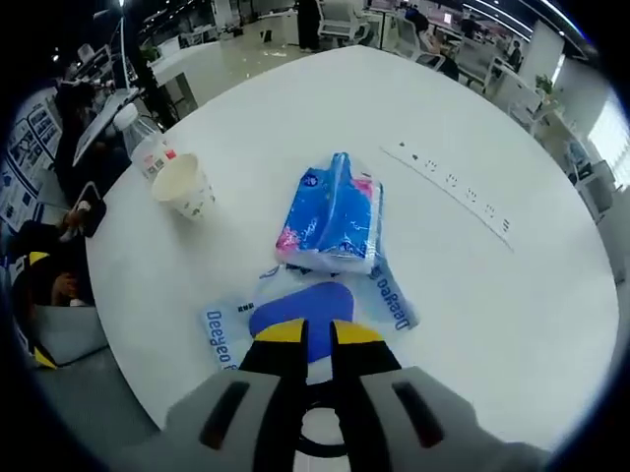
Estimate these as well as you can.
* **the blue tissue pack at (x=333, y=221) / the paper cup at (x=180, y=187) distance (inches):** 6.9
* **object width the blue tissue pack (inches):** 4.2
